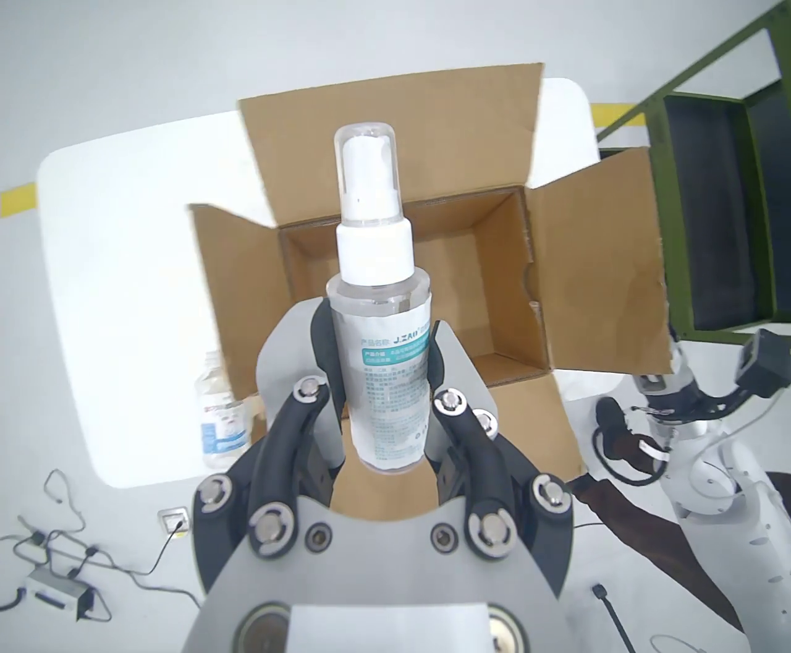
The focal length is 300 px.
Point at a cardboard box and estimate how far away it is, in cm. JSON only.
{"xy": [547, 277], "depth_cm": 35.8}
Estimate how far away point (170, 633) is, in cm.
105.2
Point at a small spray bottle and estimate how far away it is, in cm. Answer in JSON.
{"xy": [380, 298], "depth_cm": 10.1}
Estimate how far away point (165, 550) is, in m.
1.038
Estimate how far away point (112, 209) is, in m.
0.456
